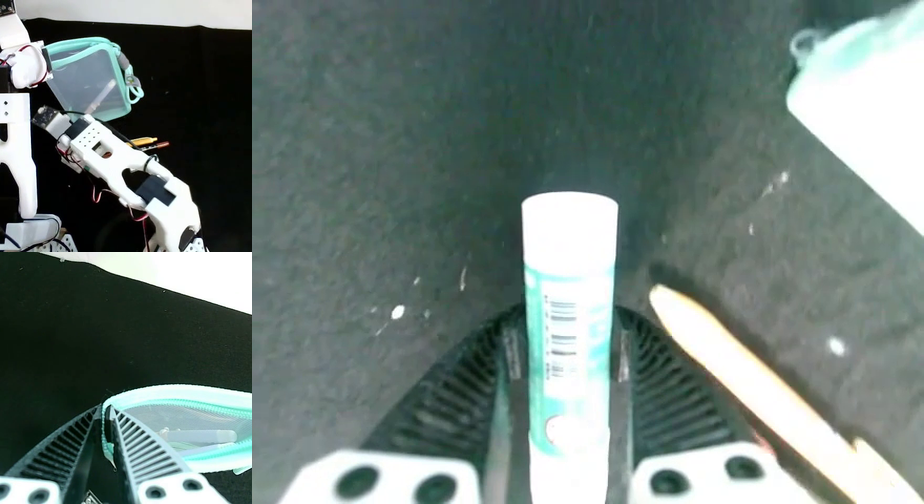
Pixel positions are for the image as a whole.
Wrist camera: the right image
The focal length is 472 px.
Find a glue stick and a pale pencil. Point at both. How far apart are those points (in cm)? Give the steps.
Glue stick: pixel (568, 285), depth ≈ 11.4 cm
Pale pencil: pixel (746, 378), depth ≈ 13.8 cm
Offset in the image plane ≈ 5.8 cm
Depth offset = 13.8 − 11.4 = 2.4 cm
Distance = √(offset in the image plane² + depth offset²) = √(5.8² + 2.4²) = 6.3 cm
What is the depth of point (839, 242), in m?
0.134
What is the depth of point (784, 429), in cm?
14.3
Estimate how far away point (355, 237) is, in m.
0.130
